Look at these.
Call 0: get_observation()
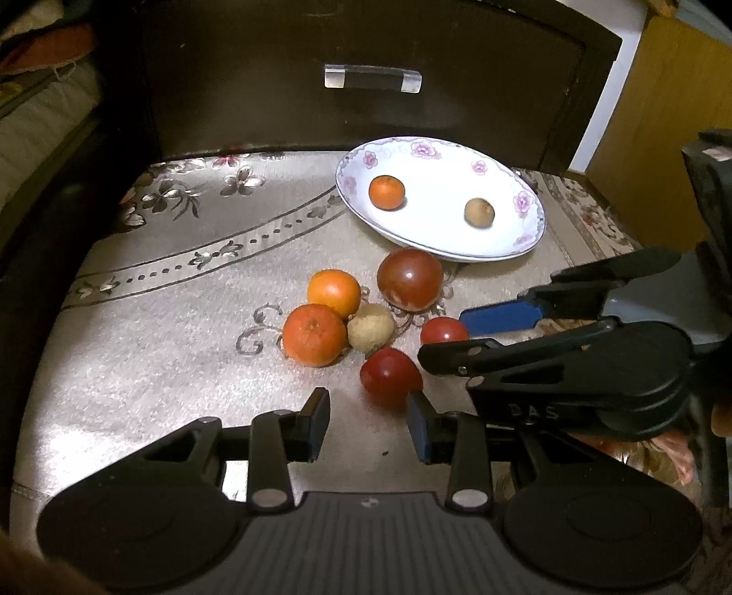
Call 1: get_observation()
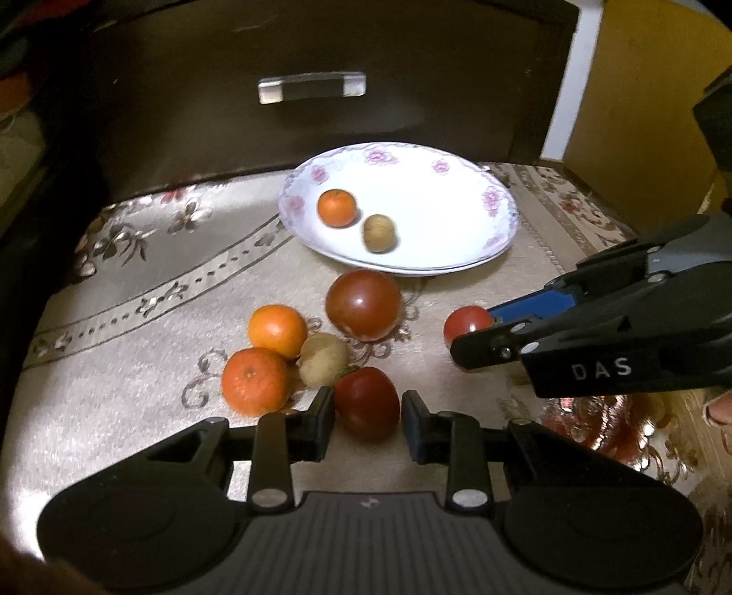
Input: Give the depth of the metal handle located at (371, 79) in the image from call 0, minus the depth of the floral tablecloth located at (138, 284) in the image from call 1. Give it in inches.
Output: 1.4 in.
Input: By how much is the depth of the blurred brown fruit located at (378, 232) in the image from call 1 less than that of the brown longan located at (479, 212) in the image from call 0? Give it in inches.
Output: 1.8 in.
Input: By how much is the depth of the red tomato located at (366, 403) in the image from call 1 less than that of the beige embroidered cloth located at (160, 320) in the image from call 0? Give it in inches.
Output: 2.3 in.
